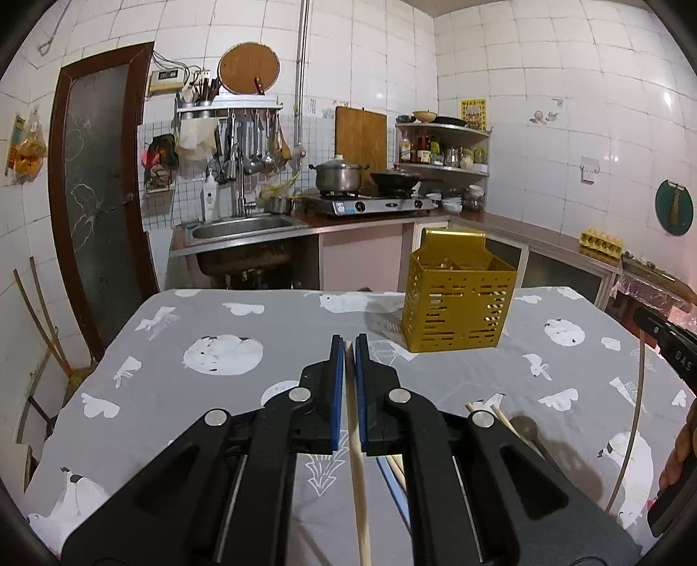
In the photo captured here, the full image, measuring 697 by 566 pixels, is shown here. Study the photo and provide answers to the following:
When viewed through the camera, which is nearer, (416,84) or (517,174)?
(517,174)

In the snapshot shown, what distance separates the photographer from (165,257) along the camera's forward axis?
1265mm

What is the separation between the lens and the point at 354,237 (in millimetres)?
1291

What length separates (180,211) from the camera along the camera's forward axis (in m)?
1.241

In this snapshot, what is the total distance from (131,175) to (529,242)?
84.36 inches

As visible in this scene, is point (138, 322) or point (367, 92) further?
point (367, 92)

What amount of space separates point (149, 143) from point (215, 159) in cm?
40.9

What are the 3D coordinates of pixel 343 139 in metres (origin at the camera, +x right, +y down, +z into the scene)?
(-0.034, -0.913, 1.614)

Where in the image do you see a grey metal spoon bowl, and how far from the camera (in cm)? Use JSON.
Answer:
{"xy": [523, 425], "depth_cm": 22.9}

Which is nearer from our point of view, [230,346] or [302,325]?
[230,346]

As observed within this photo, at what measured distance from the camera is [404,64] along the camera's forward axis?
1659 millimetres

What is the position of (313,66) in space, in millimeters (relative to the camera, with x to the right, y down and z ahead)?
(-221, -1354, 1331)

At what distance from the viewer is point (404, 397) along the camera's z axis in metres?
0.075

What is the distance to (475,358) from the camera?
1.162 feet

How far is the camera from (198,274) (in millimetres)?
1036

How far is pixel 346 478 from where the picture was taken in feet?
0.635

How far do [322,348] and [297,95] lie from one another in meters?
1.584

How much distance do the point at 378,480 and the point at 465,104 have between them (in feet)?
8.111
